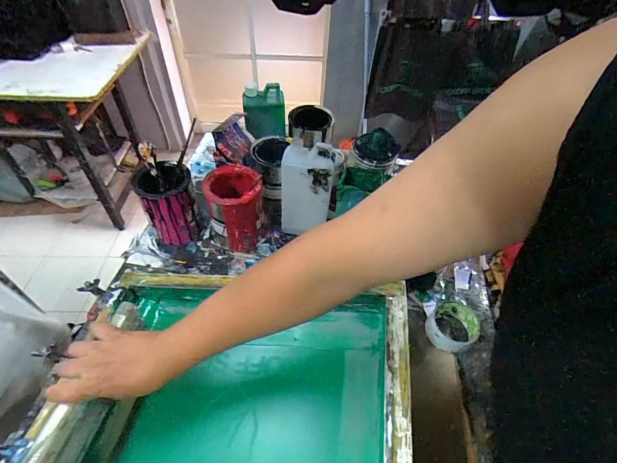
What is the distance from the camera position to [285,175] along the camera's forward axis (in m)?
0.616

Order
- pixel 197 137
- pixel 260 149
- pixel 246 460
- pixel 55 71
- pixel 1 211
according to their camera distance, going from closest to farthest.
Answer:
pixel 246 460, pixel 260 149, pixel 55 71, pixel 1 211, pixel 197 137

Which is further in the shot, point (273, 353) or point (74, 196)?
point (74, 196)

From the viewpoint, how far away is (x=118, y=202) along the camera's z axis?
175.0 cm

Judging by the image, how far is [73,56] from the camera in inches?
56.48

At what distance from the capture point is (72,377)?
0.394 meters

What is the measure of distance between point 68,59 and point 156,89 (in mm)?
521

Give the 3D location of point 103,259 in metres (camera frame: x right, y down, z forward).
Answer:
(-1.025, 0.141, 1.670)

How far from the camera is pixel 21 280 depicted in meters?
1.469

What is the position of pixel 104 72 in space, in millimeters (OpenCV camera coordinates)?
(-844, -658, 1384)

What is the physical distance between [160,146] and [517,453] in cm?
229.2

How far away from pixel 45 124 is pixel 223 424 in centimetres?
148.9

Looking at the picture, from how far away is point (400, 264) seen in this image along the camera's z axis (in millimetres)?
283

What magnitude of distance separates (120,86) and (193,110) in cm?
55.5

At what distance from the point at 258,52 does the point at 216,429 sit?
7.286ft

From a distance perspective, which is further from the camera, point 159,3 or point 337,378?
point 159,3

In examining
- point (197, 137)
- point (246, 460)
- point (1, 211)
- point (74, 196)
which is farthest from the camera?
point (197, 137)

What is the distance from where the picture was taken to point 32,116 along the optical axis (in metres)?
1.336

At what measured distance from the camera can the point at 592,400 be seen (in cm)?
39.8

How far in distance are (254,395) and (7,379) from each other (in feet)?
1.513

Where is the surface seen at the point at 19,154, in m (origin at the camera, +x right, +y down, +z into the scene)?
(-1.329, -0.355, 1.537)

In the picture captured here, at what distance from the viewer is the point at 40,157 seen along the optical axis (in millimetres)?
1593
